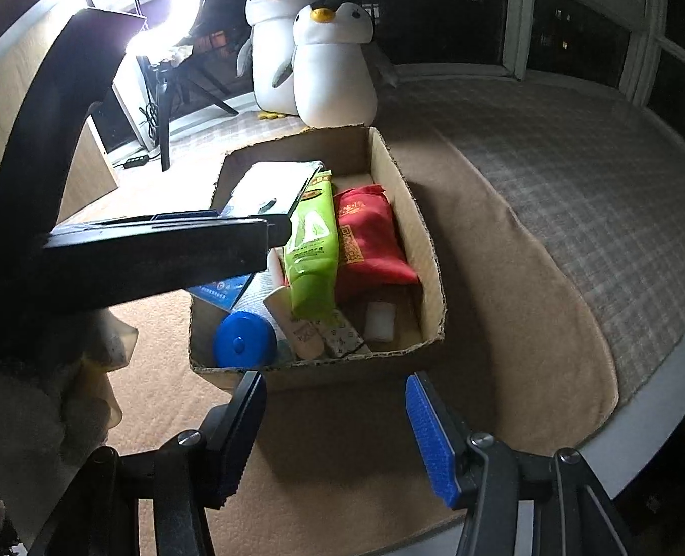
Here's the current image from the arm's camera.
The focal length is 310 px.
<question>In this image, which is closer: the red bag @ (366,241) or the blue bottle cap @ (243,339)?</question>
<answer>The blue bottle cap</answer>
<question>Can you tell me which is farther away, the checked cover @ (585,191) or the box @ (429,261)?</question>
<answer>The checked cover</answer>
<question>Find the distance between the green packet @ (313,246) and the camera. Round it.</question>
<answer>22 cm</answer>
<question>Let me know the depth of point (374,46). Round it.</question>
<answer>33 cm</answer>
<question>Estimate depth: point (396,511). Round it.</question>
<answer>16 cm</answer>
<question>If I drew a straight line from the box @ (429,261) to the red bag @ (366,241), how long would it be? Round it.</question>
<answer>5 cm</answer>
